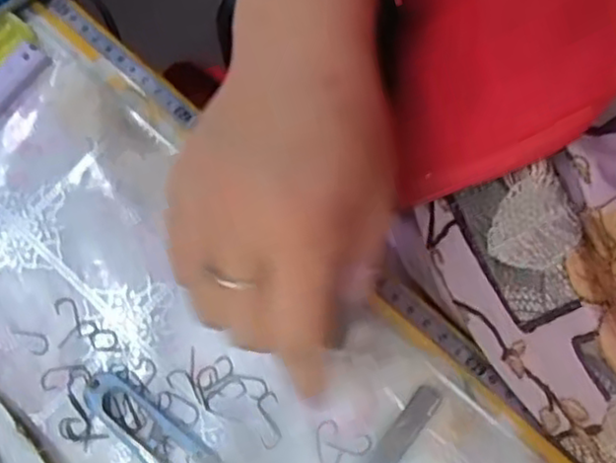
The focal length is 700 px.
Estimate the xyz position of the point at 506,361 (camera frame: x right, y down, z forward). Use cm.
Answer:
(8.6, 5.6, 29.5)

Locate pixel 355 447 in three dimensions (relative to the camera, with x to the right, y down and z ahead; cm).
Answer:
(2.1, 9.7, 30.7)

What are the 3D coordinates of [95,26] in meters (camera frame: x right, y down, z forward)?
(-0.115, -0.111, 0.407)

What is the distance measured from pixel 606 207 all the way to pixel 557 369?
0.079 metres

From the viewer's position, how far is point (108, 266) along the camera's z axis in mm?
355

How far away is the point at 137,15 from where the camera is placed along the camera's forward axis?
1709mm

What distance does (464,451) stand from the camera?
30.2cm

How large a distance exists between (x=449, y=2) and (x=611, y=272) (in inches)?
4.71

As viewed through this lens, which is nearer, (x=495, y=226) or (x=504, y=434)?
(x=495, y=226)

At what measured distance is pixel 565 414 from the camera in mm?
278

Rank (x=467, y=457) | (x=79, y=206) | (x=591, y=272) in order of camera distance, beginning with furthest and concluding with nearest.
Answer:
(x=79, y=206) > (x=467, y=457) > (x=591, y=272)

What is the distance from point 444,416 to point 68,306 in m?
0.189

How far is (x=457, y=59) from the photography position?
27.7 cm

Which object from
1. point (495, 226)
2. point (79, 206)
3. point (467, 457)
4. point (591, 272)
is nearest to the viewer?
point (591, 272)

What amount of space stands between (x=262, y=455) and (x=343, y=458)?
0.037 meters

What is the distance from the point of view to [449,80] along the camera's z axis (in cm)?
28.4

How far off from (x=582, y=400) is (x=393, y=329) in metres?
0.093

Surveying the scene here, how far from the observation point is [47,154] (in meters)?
0.381

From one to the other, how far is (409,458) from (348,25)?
0.181 m

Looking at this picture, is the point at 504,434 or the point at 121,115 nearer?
the point at 504,434

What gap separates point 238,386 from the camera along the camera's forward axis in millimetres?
325

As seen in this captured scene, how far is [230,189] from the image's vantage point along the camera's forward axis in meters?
0.242

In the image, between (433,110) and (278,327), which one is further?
(433,110)
